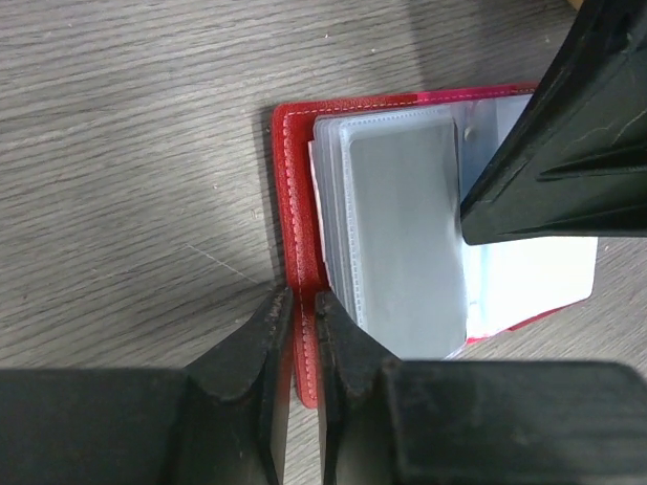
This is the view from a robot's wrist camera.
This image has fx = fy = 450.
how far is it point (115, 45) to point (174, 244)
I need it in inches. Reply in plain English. A straight line from point (115, 45) to point (174, 244) would be 2.2 inches long.
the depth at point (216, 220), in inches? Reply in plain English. Looking through the camera, point (216, 220) is about 5.3 inches away.
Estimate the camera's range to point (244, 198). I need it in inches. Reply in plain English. The z-distance from the camera to point (244, 198) is 5.5 inches.
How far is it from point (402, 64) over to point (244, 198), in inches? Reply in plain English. The distance from point (402, 64) to point (244, 198) is 2.9 inches.
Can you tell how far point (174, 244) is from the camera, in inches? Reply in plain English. The z-distance from the camera to point (174, 244) is 5.2 inches.
